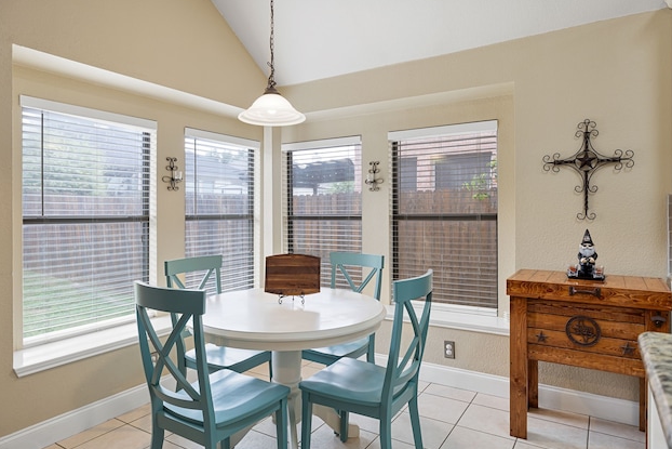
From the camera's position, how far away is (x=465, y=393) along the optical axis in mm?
3056

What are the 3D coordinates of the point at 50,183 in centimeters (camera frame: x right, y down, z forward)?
(-179, -26, 267)

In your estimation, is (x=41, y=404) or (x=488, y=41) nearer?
(x=41, y=404)

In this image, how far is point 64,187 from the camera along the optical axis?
8.99 feet

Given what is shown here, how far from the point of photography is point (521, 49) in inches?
110

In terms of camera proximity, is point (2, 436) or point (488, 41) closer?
point (2, 436)

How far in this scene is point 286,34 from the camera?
3.34 metres

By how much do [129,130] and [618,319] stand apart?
11.0ft

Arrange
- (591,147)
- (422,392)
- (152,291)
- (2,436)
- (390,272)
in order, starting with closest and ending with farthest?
(152,291)
(2,436)
(591,147)
(422,392)
(390,272)

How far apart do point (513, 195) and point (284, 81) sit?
7.17ft

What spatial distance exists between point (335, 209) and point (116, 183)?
6.04 ft

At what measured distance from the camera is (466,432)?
252 cm

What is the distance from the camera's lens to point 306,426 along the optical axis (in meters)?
1.99

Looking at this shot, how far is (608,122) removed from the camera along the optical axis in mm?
2573

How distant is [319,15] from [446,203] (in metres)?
1.74

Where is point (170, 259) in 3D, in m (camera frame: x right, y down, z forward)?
(-1.30, 0.27, 3.33)

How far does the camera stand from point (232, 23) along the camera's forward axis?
338 cm

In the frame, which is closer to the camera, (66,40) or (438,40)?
(66,40)

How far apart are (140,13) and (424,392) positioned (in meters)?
3.23

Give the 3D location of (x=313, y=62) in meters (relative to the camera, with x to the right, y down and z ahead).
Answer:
(-0.18, -1.34, 3.50)

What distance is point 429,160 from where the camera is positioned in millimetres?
3536

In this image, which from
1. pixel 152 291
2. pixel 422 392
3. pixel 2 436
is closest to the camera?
pixel 152 291

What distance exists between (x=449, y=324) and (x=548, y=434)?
0.92m
